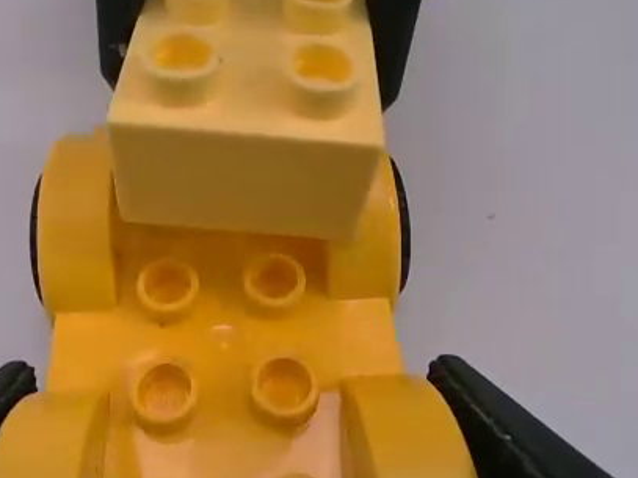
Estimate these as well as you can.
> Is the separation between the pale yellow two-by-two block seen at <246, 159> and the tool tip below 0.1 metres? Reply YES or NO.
YES
